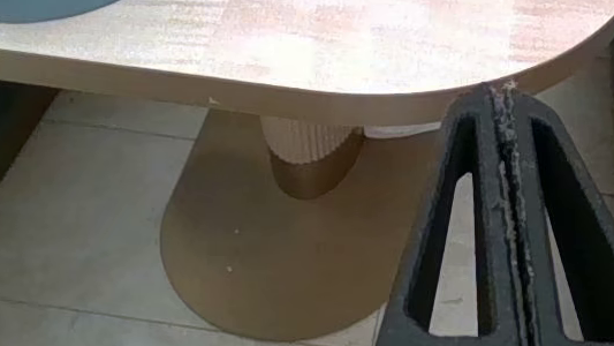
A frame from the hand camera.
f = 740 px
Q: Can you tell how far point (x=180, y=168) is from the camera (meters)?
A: ~1.272 m.
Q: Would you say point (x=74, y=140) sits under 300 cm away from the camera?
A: Yes.
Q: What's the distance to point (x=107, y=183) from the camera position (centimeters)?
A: ~126.2 cm.
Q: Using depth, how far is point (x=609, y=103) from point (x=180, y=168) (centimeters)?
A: ~72.0 cm.
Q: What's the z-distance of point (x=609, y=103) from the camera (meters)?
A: ~1.200 m.
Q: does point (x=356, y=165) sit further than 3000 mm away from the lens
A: No.
